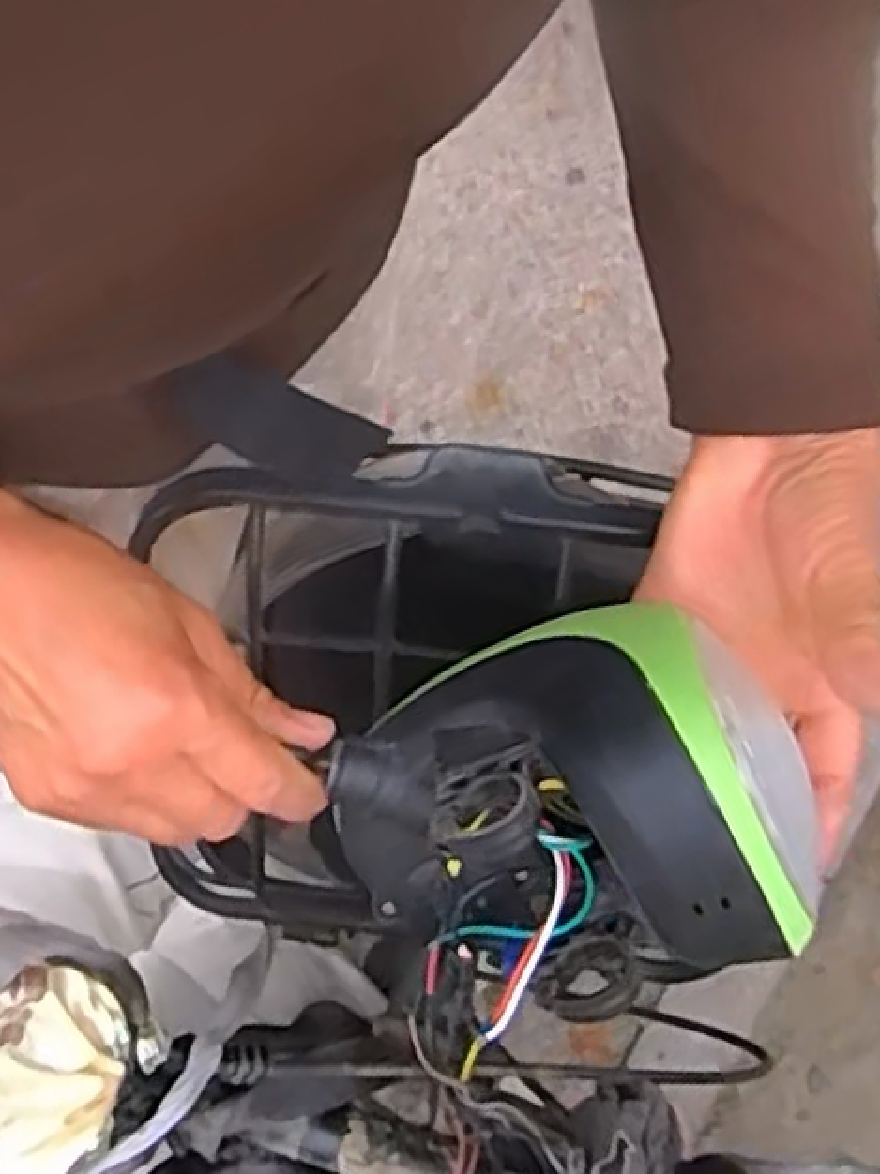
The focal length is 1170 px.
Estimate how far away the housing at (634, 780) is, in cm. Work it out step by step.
Opposite edges: (330, 789), (812, 789)
Actual span: about 14.9 cm
Span in the image = 812 - 330 = 482 px
Distance from the camera = focal length * actual span / span in the image = 1170 * 14.9 / 482 = 36.2 cm
